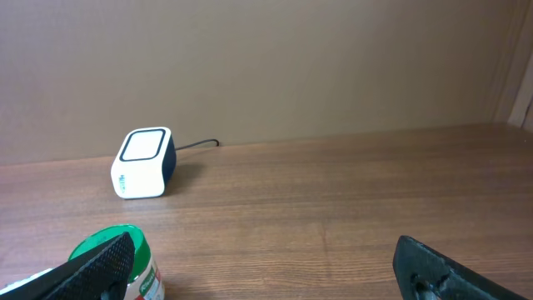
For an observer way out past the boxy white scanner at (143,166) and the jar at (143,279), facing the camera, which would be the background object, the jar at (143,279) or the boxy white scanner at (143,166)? the jar
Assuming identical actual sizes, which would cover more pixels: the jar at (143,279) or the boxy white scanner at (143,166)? the jar
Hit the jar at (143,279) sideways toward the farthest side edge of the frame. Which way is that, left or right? right
